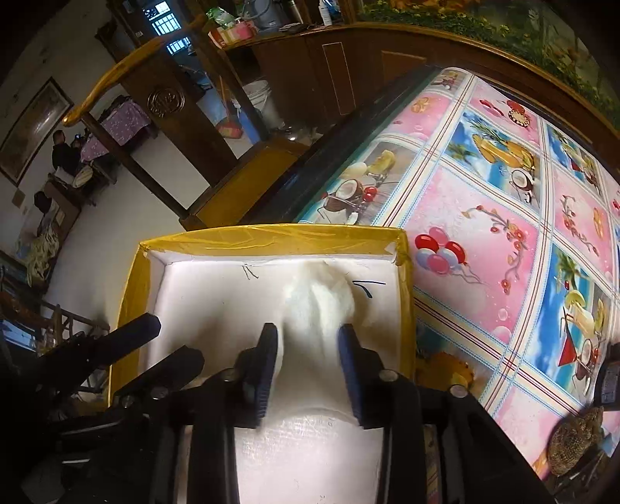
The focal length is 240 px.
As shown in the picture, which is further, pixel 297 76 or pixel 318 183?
pixel 297 76

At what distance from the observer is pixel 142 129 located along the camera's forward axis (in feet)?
7.799

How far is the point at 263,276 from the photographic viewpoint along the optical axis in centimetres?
19.1

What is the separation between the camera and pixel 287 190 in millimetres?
243

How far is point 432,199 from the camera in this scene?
18.9cm

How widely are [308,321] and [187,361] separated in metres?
0.088

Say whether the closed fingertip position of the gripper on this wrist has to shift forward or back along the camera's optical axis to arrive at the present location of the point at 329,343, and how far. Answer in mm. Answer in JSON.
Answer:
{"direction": "forward", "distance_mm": 28}

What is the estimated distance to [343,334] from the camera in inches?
4.46

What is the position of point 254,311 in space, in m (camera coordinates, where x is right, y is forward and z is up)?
(-0.041, 0.183, -0.035)

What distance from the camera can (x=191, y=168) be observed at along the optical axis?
1710mm

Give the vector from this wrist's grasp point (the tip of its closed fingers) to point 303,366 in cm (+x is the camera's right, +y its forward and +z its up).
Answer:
(-0.3, 2.7, -3.3)

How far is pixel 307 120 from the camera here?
135.7 centimetres

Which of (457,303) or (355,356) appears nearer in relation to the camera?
(355,356)

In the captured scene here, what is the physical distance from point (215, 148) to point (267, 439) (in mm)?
711

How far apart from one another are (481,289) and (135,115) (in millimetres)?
3640

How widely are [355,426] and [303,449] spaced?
0.136 ft

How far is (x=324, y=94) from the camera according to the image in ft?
3.601

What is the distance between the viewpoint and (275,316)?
0.176m

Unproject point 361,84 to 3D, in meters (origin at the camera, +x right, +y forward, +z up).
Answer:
(0.310, 1.010, 1.022)

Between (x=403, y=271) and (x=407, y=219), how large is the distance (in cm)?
7.3

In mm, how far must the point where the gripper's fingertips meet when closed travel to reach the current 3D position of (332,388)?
52

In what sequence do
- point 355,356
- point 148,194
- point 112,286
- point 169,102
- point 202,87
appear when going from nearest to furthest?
point 355,356, point 169,102, point 112,286, point 148,194, point 202,87

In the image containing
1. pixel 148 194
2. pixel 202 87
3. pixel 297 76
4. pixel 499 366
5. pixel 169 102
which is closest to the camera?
pixel 499 366

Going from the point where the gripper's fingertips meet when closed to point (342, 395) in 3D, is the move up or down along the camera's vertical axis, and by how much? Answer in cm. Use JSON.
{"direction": "down", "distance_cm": 5.0}

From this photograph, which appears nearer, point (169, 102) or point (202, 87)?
point (169, 102)

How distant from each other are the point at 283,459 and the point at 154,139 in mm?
3635

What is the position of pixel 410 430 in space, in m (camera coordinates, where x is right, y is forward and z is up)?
(0.030, 0.052, -0.046)
